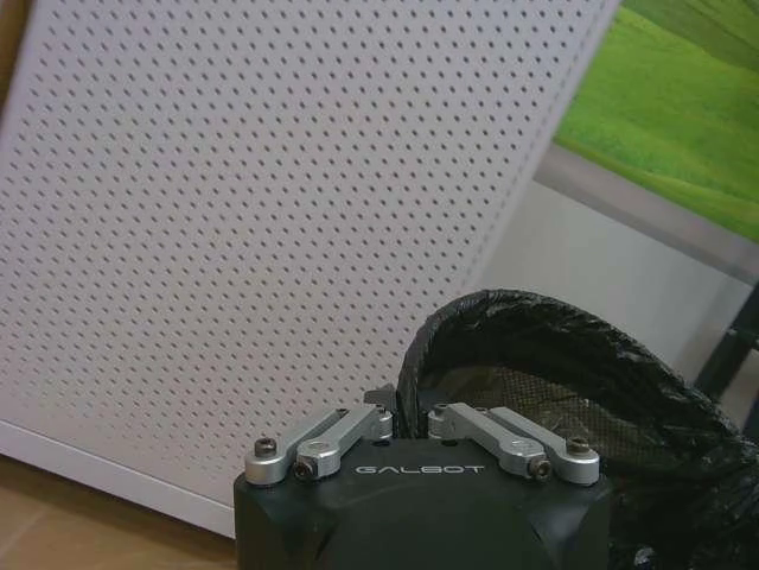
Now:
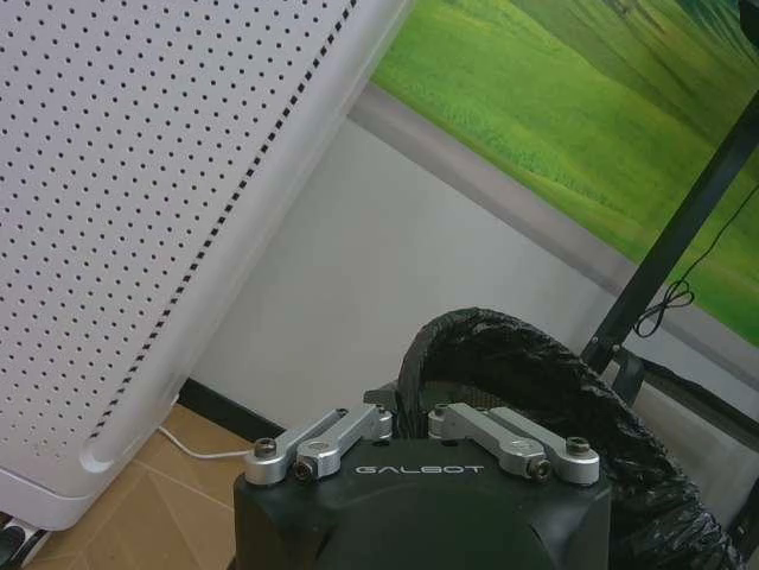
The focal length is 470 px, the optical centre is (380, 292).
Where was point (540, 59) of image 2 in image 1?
[653, 58]
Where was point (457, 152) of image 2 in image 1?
[575, 165]
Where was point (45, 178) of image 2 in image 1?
[304, 303]
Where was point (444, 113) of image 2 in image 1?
[560, 129]
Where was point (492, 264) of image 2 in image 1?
[617, 267]
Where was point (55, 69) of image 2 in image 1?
[305, 212]
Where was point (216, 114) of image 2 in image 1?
[440, 227]
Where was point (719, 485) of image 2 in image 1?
out of view
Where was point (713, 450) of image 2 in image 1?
out of view
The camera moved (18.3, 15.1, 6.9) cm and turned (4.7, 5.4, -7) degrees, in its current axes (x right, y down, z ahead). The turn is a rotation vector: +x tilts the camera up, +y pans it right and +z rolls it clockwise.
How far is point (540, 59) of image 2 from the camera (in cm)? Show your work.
In image 1: (653, 58)
Lens distortion: small
With the camera's turn undone = (653, 58) rotated by (-4.7, -5.4, 7) degrees = (611, 143)
Disparity in y = 143 - 59 = 84 px
Pixels from centre = 143 - 292 = -149 px
Depth = (focal length * move down - pixels from centre * move ahead) / disparity = (470 * 15.1 - (-149) * 6.9) / 84 = (7097 - (-1028.1)) / 84 = 8125.1 / 84 = 96.7 cm
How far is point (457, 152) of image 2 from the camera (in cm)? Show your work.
In image 1: (575, 165)
Lens distortion: small
With the camera's turn undone = (575, 165) rotated by (-4.7, -5.4, 7) degrees = (533, 230)
Disparity in y = 230 - 152 = 78 px
Pixels from centre = 230 - 292 = -62 px
Depth = (focal length * move down - pixels from centre * move ahead) / disparity = (470 * 15.1 - (-62) * 6.9) / 78 = (7097 - (-427.8)) / 78 = 7524.8 / 78 = 96.5 cm
